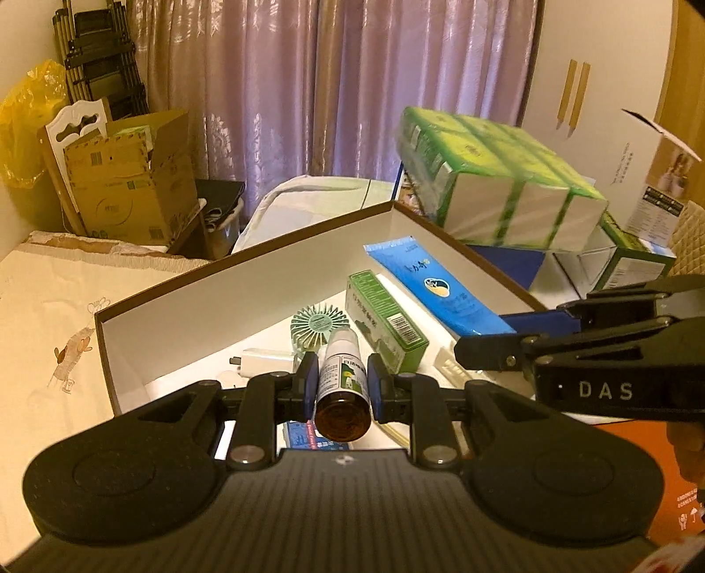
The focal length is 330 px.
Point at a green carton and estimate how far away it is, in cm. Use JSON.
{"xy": [384, 322], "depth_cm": 32.2}
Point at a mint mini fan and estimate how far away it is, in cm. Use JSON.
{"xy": [320, 324], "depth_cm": 33.9}
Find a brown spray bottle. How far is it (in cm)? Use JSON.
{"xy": [342, 388], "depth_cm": 11.2}
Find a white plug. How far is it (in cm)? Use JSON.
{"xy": [265, 357], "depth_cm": 29.6}
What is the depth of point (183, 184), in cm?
101.7
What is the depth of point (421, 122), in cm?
42.5
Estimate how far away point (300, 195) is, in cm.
59.5
